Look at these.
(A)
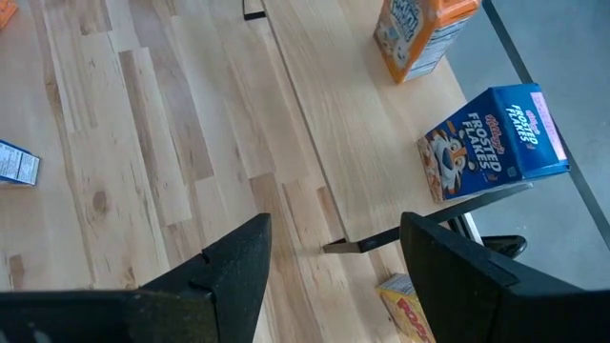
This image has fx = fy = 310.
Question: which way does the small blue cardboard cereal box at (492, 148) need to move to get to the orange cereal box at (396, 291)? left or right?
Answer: Left

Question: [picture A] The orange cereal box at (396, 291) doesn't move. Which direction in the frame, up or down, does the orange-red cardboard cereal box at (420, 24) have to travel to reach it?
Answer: Down

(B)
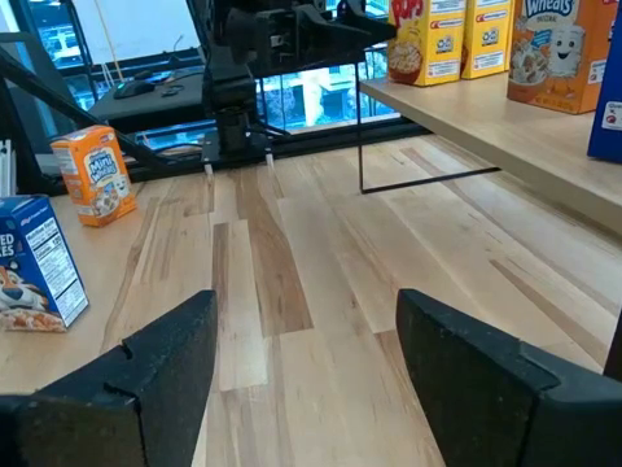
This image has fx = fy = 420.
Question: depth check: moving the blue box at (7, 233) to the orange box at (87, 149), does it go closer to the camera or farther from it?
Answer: Farther

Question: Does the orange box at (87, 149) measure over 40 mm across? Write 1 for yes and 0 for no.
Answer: 1

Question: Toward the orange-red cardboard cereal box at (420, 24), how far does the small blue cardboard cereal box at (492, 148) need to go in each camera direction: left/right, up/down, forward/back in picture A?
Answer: 40 mm left, 118 mm up, 44 mm forward

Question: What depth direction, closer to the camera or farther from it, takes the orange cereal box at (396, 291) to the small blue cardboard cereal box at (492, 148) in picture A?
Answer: Closer

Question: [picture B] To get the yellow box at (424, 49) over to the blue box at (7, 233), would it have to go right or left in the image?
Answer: Left

